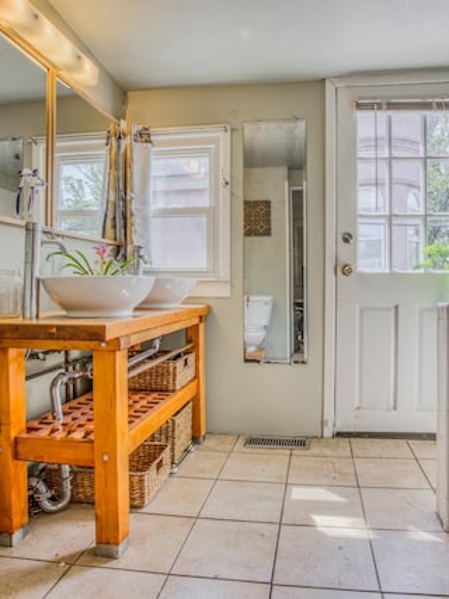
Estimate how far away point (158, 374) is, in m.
1.91
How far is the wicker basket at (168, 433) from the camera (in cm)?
191.0
